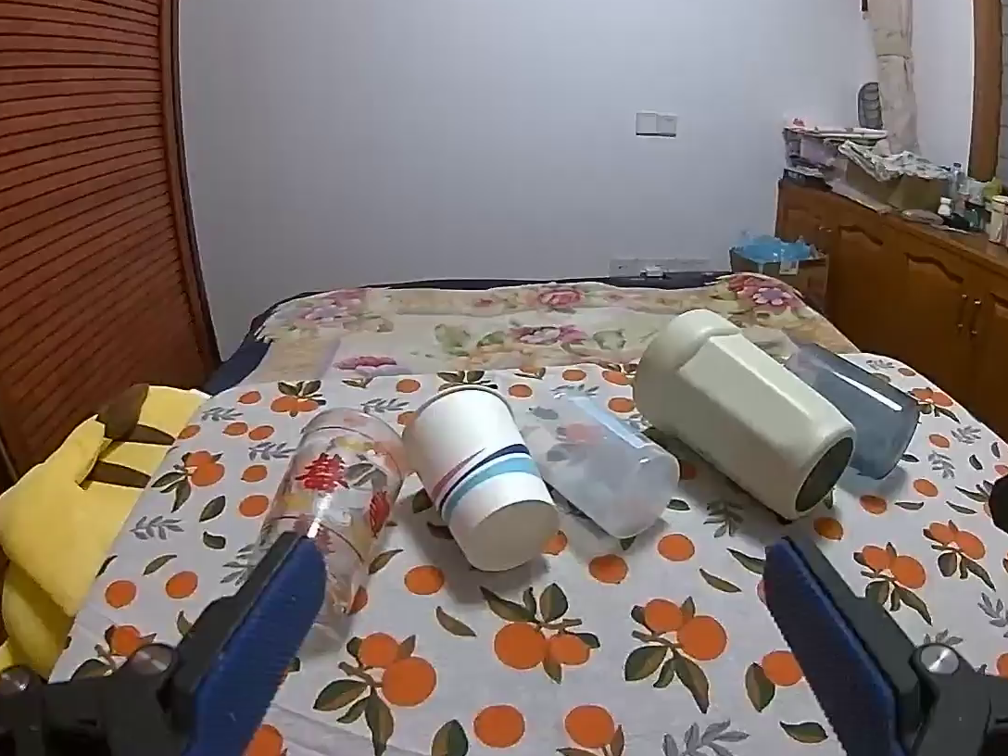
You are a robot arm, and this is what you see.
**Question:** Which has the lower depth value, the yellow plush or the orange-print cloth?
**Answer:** The orange-print cloth

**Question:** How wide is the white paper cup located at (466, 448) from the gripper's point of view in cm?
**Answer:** 5.5 cm

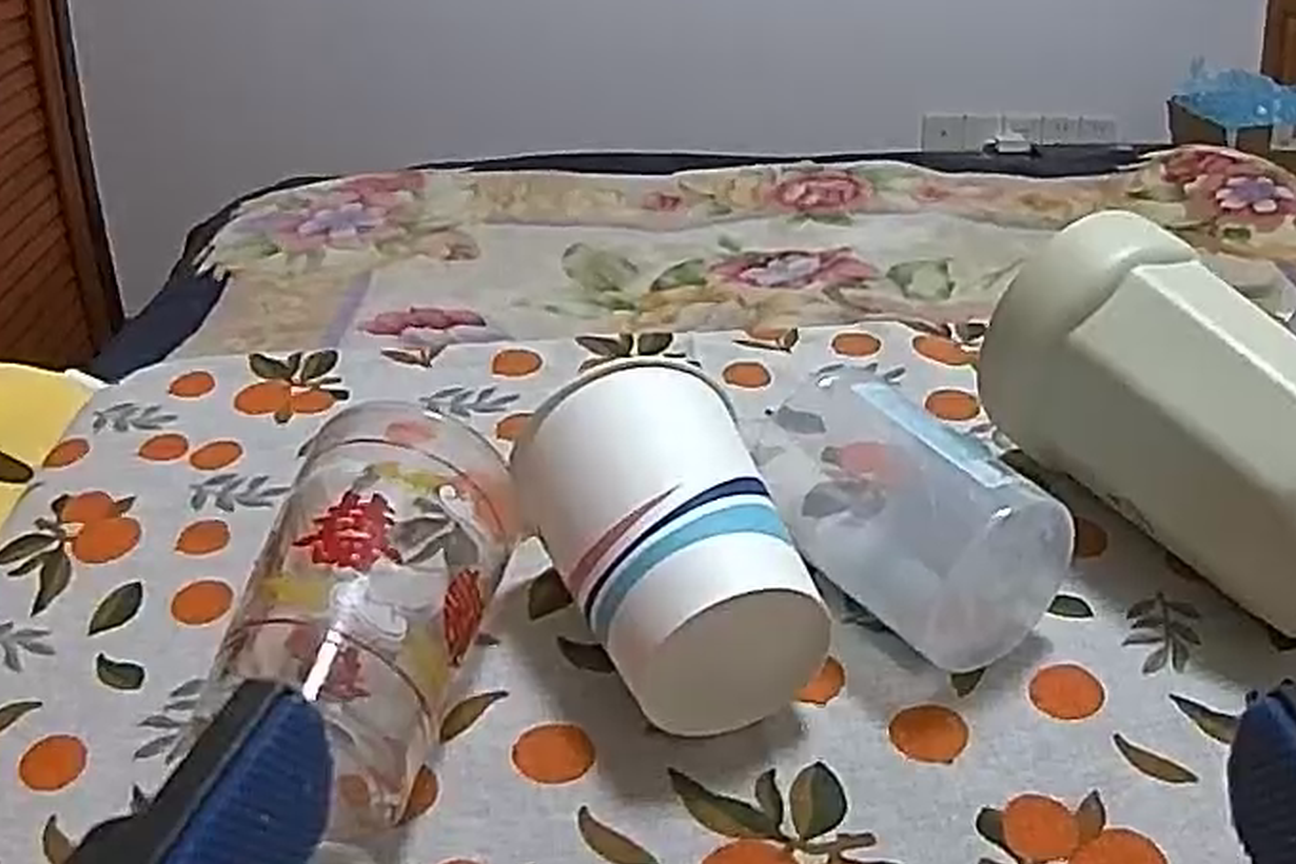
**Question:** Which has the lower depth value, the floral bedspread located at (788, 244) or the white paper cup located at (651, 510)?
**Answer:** The white paper cup

